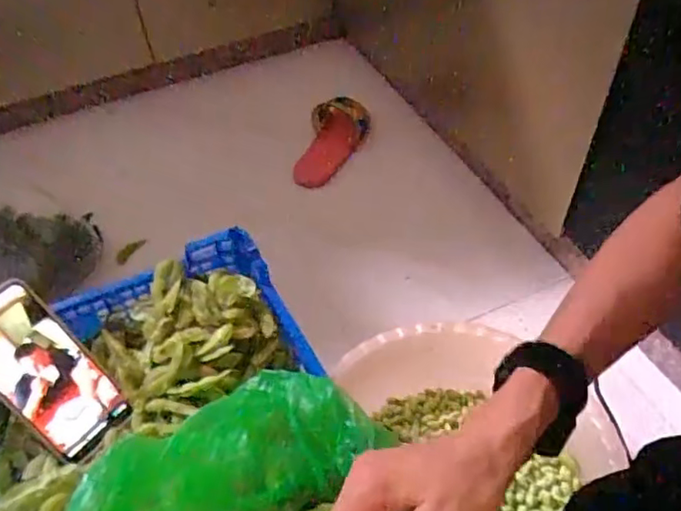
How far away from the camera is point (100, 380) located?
0.543 meters

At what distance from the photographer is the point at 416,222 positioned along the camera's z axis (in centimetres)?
95.4

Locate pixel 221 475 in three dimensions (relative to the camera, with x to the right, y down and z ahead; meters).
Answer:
(-0.092, 0.168, 0.452)

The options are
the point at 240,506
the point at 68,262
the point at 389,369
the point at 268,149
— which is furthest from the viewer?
the point at 268,149

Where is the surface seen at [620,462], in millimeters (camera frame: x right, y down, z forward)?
(286, 211, 612)

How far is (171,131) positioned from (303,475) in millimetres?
719

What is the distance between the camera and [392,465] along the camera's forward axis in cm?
33.1

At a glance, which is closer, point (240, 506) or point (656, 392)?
point (240, 506)

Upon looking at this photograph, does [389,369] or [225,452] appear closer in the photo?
[225,452]

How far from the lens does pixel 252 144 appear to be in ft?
3.362

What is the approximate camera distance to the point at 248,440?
1.519 feet

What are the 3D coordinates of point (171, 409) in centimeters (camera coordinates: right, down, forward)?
(-14.8, 13.5, 51.5)

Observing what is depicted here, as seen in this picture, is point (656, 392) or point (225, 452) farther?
point (656, 392)

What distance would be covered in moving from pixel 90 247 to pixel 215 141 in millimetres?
270

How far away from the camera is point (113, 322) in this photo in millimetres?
574

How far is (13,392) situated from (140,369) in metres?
0.106

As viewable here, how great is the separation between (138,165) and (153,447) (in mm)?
668

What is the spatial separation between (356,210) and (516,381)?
2.061 ft

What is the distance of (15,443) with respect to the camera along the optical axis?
1.705 ft

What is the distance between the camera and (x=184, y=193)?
976mm

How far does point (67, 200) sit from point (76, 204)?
0.014 m

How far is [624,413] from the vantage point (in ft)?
2.544

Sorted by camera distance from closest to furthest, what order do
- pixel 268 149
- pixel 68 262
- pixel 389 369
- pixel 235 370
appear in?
pixel 235 370 → pixel 389 369 → pixel 68 262 → pixel 268 149
